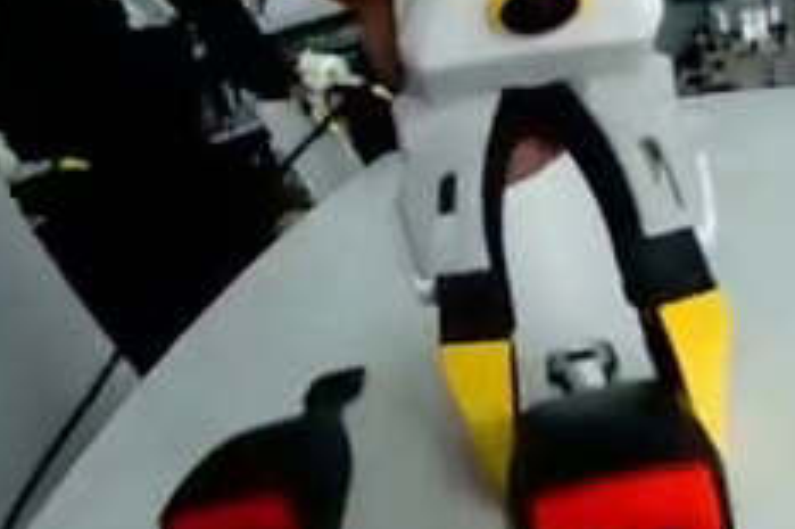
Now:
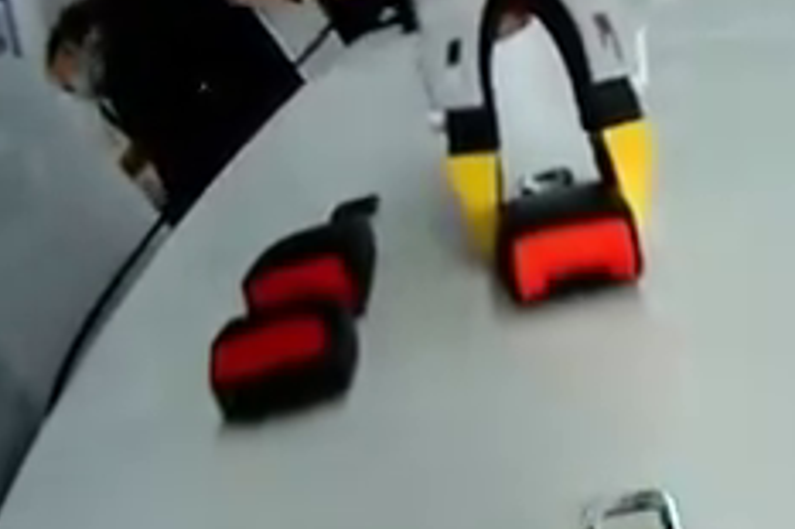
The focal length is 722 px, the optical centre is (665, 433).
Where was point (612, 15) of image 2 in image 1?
[664, 141]
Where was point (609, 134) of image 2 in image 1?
[666, 312]
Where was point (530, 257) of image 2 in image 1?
[560, 523]
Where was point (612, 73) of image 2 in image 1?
[670, 224]
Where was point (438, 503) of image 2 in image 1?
out of view
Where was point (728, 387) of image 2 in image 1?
out of view
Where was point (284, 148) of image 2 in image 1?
[276, 287]
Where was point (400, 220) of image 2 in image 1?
[390, 407]
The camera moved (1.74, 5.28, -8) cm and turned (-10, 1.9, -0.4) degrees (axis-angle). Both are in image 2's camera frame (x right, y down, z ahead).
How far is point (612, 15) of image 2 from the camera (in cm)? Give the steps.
Same point in image 1: (664, 141)
Lens distortion: too large to triangulate
Estimated depth ≈ 26.9 cm
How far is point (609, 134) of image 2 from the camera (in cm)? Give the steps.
Same point in image 1: (666, 312)
Lens distortion: too large to triangulate
Estimated depth ≈ 27.8 cm
